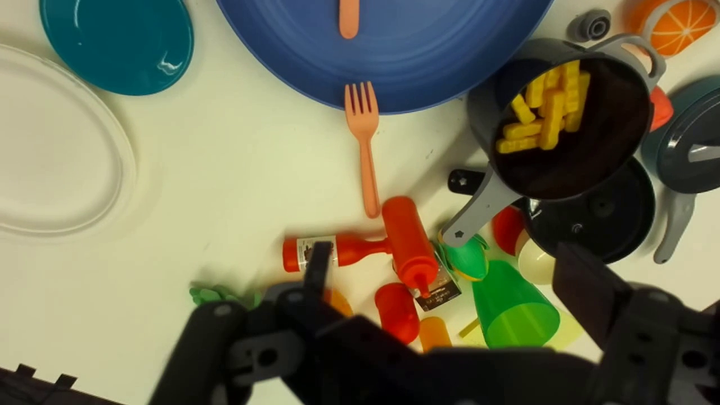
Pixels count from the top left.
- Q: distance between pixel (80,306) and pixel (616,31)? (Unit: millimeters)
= 579
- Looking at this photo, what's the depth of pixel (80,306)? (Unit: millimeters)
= 438
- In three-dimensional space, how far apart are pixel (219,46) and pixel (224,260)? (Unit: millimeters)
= 212
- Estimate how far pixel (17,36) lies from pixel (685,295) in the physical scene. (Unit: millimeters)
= 762
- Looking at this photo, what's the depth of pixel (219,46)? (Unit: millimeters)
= 319
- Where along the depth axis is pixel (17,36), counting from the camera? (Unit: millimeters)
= 303
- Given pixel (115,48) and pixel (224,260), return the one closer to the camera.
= pixel (115,48)
